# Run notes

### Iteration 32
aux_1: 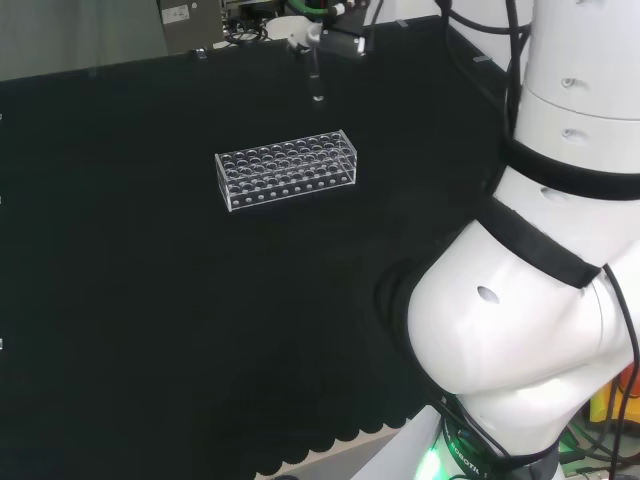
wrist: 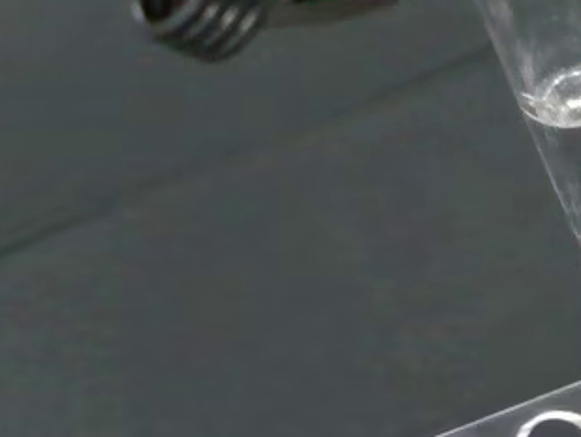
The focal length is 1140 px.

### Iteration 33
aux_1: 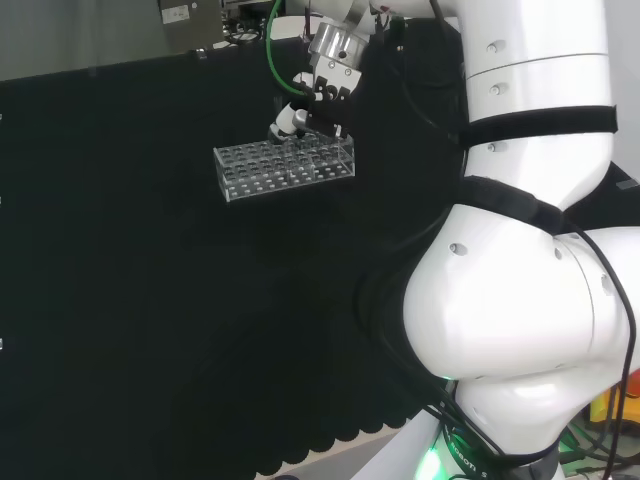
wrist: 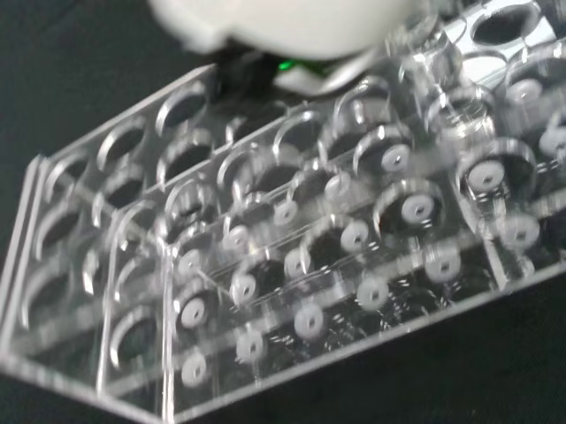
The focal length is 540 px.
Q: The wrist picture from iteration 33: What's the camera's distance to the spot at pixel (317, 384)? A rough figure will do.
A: Depth: 19 centimetres.
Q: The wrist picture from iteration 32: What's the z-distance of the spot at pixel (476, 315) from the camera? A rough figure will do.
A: It's roughly 42 centimetres from the lens.
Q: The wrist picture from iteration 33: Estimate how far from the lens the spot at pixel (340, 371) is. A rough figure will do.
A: Approximately 19 centimetres.
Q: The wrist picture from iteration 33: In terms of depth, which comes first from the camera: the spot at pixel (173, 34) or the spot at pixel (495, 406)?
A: The spot at pixel (495, 406) is closest.
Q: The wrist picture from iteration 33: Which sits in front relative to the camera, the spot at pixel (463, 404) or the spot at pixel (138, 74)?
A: The spot at pixel (463, 404) is in front.
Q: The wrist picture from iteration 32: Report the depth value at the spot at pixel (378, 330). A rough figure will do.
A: Roughly 43 centimetres.
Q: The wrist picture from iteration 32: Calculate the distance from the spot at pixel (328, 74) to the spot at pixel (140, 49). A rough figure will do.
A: Best guess: 10 centimetres.
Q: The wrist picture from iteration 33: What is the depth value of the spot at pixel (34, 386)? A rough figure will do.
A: Around 26 centimetres.
